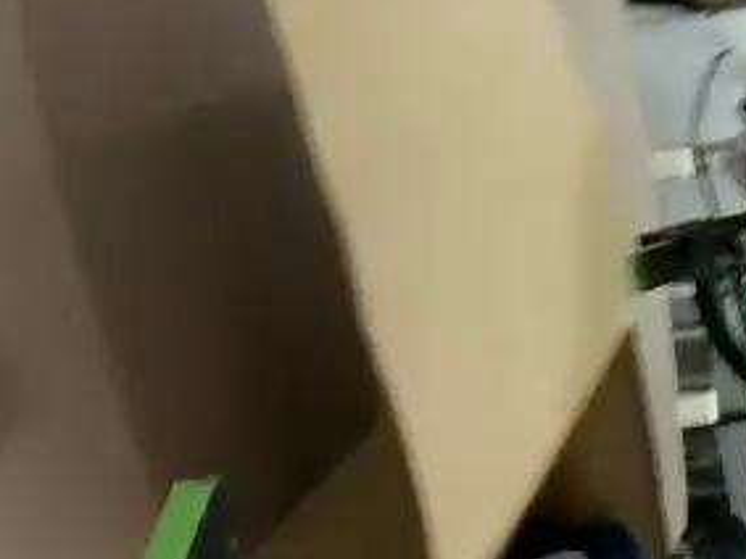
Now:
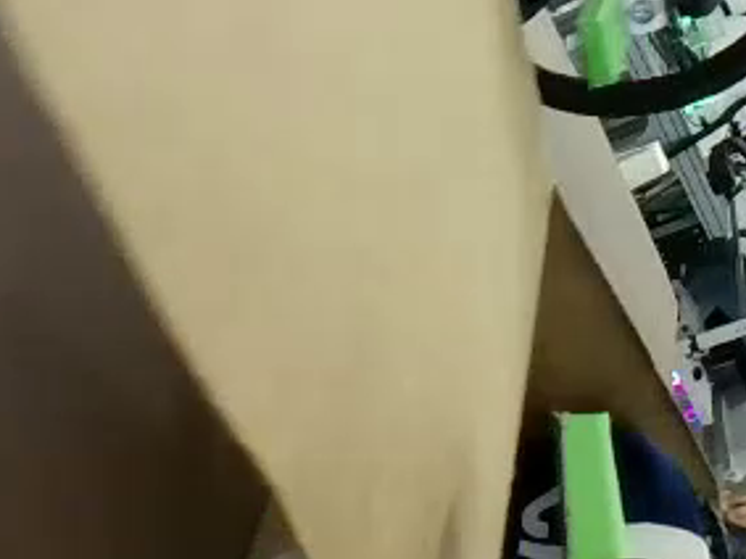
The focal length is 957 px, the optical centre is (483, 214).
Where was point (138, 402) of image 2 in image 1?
[302, 321]
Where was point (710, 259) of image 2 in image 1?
[725, 533]
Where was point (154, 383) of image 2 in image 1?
[315, 316]
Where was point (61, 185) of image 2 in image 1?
[308, 163]
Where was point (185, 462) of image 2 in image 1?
[314, 377]
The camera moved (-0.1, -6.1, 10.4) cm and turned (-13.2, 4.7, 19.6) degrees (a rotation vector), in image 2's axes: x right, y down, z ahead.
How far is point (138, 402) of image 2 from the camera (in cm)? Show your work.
Match in image 1: (302, 321)
Lens distortion: too large to triangulate
Depth: about 23.0 cm
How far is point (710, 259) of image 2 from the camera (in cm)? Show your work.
Match in image 1: (725, 533)
Lens distortion: too large to triangulate
Depth: about 267.4 cm
